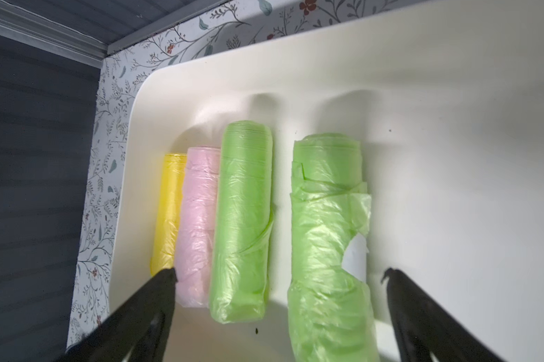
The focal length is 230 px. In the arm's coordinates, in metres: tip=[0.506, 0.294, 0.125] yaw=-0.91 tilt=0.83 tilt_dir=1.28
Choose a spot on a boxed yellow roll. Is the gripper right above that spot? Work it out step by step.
Boxed yellow roll: at (175, 160)
Where the gripper would land: (335, 254)
Gap right in the image ≈ -0.177 m
Gap up in the image ≈ 0.068 m
Image right, in the arm's axes = (cos(yaw), sin(yaw)) = (cos(-0.91), sin(-0.91)) = (0.614, -0.790)
Image up, in the arm's axes = (-sin(yaw), cos(yaw)) = (0.790, 0.614)
Move = gap right × image right + gap up × image up = -0.177 × (0.614, -0.790) + 0.068 × (0.790, 0.614) = (-0.055, 0.182) m
New position = tip + move = (0.506, 0.294) + (-0.055, 0.182) = (0.451, 0.476) m
Distance to move = √((-0.055)² + 0.182²) = 0.190 m
Lined up (within 0.02 m)? 0.190 ≥ 0.02, so no
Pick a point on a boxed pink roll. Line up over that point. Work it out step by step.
Boxed pink roll: at (194, 248)
Where the gripper would land: (335, 254)
Gap right in the image ≈ -0.136 m
Gap up in the image ≈ -0.012 m (measured parallel to the ground, though from here the point appears above the landing spot)
Image right, in the arm's axes = (cos(yaw), sin(yaw)) = (cos(-0.91), sin(-0.91)) = (0.614, -0.790)
Image up, in the arm's axes = (-sin(yaw), cos(yaw)) = (0.790, 0.614)
Move = gap right × image right + gap up × image up = -0.136 × (0.614, -0.790) + (-0.012) × (0.790, 0.614) = (-0.093, 0.100) m
New position = tip + move = (0.506, 0.294) + (-0.093, 0.100) = (0.413, 0.394) m
Distance to move = √((-0.093)² + 0.100²) = 0.137 m
Lined up before moving (within 0.02 m)? 0.137 ≥ 0.02, so no
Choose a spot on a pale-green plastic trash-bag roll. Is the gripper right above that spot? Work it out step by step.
Pale-green plastic trash-bag roll: at (238, 286)
Where the gripper would land: (335, 254)
Gap right in the image ≈ -0.083 m
Gap up in the image ≈ -0.033 m
Image right, in the arm's axes = (cos(yaw), sin(yaw)) = (cos(-0.91), sin(-0.91)) = (0.614, -0.790)
Image up, in the arm's axes = (-sin(yaw), cos(yaw)) = (0.790, 0.614)
Move = gap right × image right + gap up × image up = -0.083 × (0.614, -0.790) + (-0.033) × (0.790, 0.614) = (-0.077, 0.045) m
New position = tip + move = (0.506, 0.294) + (-0.077, 0.045) = (0.429, 0.339) m
Distance to move = √((-0.077)² + 0.045²) = 0.089 m
Lined up (within 0.02 m)? 0.089 ≥ 0.02, so no
